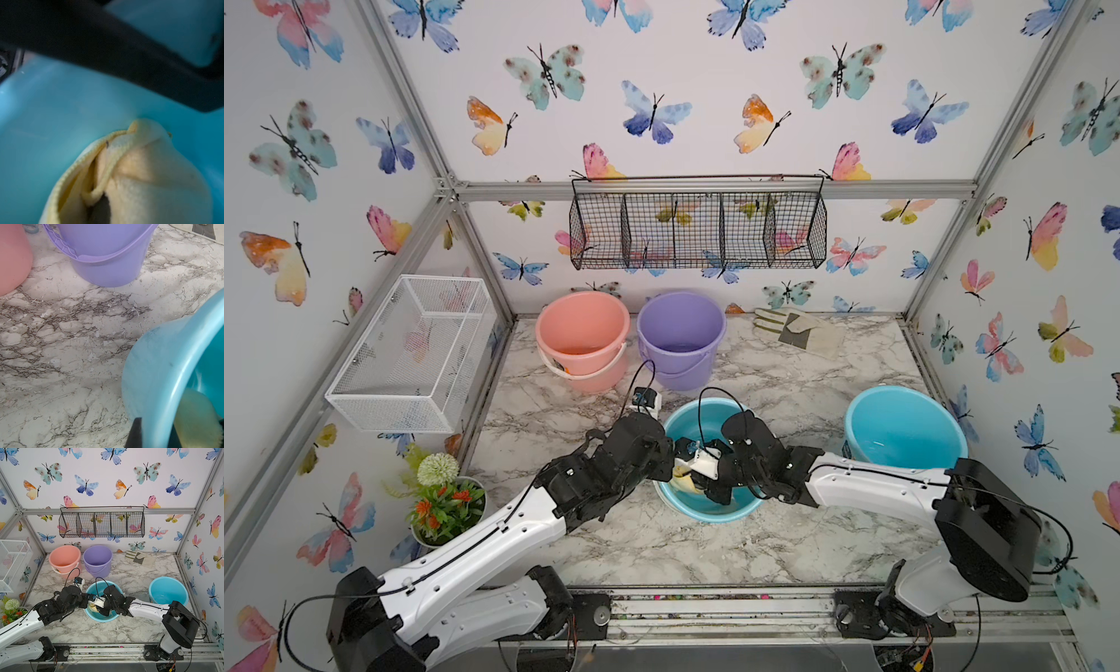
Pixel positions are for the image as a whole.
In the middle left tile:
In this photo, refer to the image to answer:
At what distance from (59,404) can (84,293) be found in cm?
19.5

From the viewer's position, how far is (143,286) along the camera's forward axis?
34.9 cm

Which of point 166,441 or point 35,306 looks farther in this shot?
point 35,306

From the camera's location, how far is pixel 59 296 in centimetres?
33.4

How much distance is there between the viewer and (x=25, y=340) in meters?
0.303

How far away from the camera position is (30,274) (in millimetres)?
352

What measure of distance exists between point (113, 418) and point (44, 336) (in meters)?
0.177

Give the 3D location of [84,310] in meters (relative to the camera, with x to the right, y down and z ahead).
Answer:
(-0.049, -0.046, 0.324)

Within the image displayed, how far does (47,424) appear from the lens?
258 mm

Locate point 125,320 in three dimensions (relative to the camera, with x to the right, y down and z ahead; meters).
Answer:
(0.030, -0.029, 0.319)

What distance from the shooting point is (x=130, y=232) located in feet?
0.712

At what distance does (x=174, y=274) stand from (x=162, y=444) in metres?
0.384

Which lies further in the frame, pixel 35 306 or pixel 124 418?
pixel 35 306

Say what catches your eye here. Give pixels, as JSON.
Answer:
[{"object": "pale yellow cloth", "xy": [199, 430]}]

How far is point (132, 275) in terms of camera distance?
0.325m

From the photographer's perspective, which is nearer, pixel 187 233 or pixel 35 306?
pixel 35 306

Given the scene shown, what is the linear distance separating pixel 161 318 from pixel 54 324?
0.205 m

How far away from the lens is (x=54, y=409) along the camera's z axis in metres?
0.265
